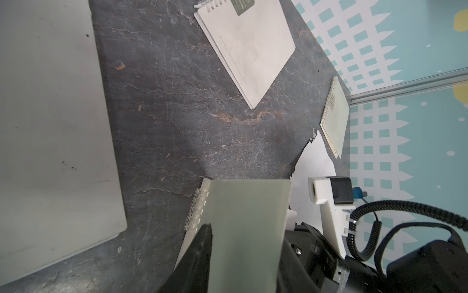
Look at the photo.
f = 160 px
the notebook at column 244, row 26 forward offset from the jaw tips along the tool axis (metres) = 0.254
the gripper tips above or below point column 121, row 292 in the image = above
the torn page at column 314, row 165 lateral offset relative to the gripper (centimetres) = right by 19.9
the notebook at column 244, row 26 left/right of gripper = right
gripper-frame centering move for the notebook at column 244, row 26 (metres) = right by 0.014; up by 0.124
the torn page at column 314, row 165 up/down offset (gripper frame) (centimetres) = down by 14.8
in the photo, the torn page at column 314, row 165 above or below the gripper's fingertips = above
